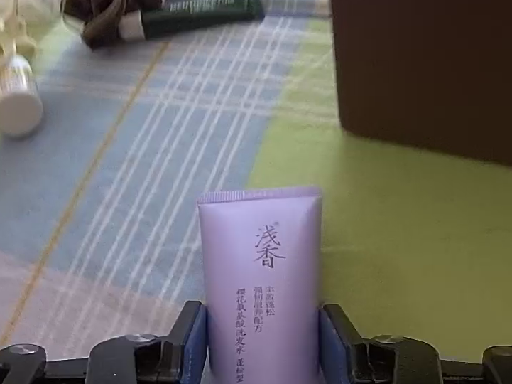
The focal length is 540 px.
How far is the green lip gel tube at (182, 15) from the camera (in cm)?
30.9
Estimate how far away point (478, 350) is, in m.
0.175
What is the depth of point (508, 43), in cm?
16.2
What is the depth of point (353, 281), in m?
0.198
